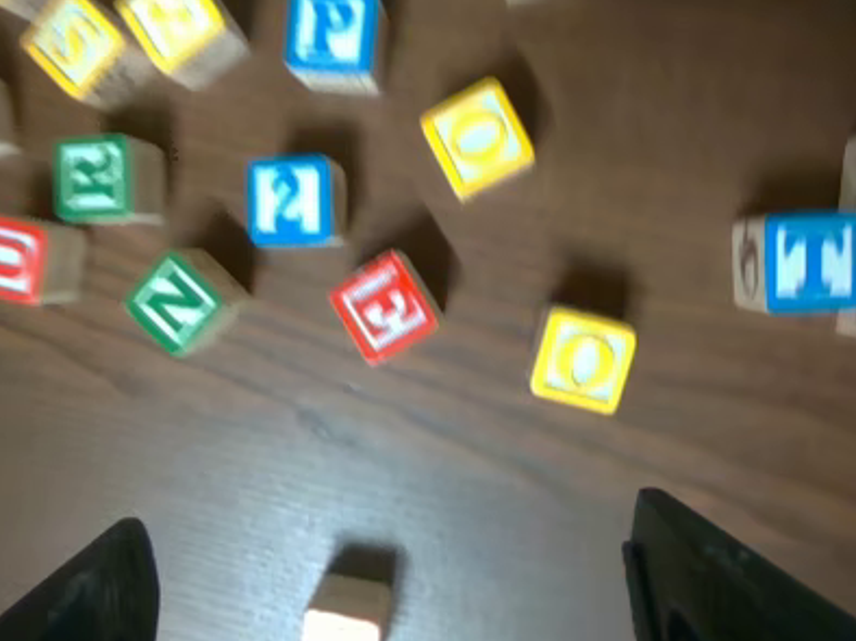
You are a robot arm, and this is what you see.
Tell me whether the block at 481,146 is left or right of the end effector.
[A] right [B] left
A
By how much should the gripper move forward to bring its tips level with the block at 481,146?
[A] 250 millimeters [B] 114 millimeters [C] 169 millimeters [D] 372 millimeters
C
How far are the gripper fingertips from the cube at 587,344?
[A] 277 millimeters [B] 96 millimeters [C] 163 millimeters [D] 470 millimeters
C
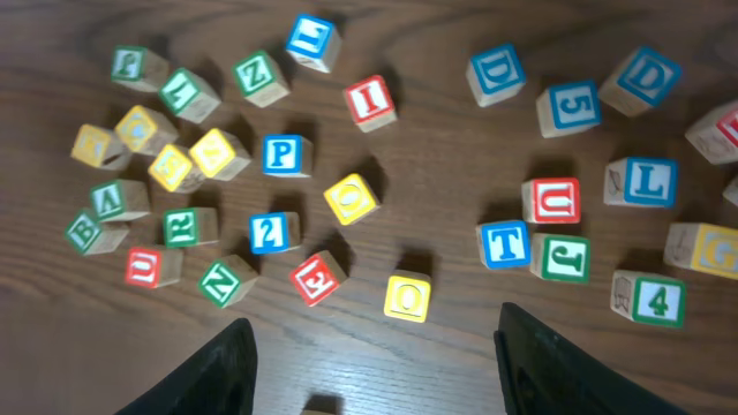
Tell me whether the block at 639,84 is left or right of the end effector.
[A] left [B] right
B
By how much should the gripper move forward to bring its tips level with the block at 639,84?
[A] 364 millimeters [B] 705 millimeters [C] 188 millimeters
C
How far are the gripper fingertips from the cube at 649,294?
[A] 25 millimeters [B] 113 millimeters [C] 240 millimeters [D] 53 millimeters
C
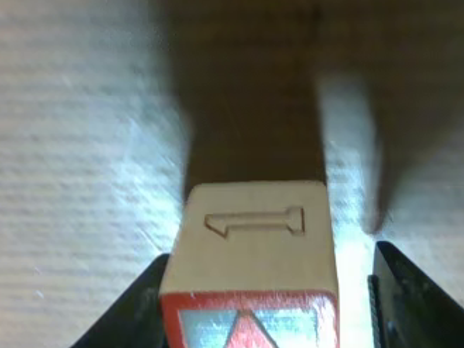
How far are the gripper fingertips from the block at 248,288, in millimeters? Roughly is fine.
17 millimeters
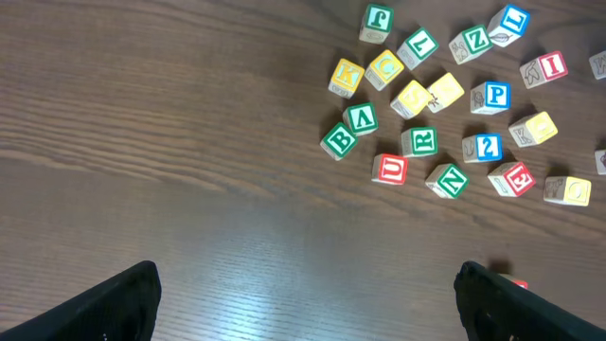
How far are the gripper fingertips from the cube at 533,129?
[A] 379 millimeters [B] 257 millimeters [C] 558 millimeters
A
